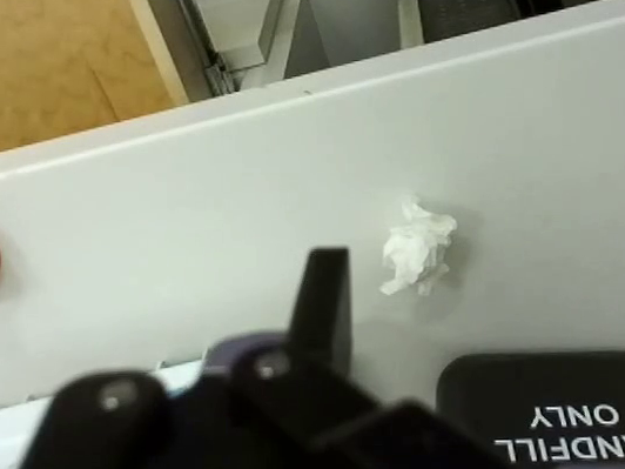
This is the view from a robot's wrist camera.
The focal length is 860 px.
### What's the camera-distance offset of pixel <442, 15> beyond pixel <468, 262>?
I'd say 17.1 centimetres.

### Depth reading at pixel <233, 31>?
That's 78.6 centimetres.

### Pixel <233, 31> and pixel <445, 105>: distance?
Close to 30.9 centimetres.

### Pixel <445, 105> or pixel <14, 295>, farther from camera?
Pixel <14, 295>, I'd say.

### Estimate how far from the lens pixel <135, 163> is.
57.1 centimetres.

### Give an estimate of the distance between pixel <442, 15> and pixel <135, 163>.
~34.5 centimetres

### Depth estimate for pixel <596, 98>, please.
53.2 centimetres from the camera.

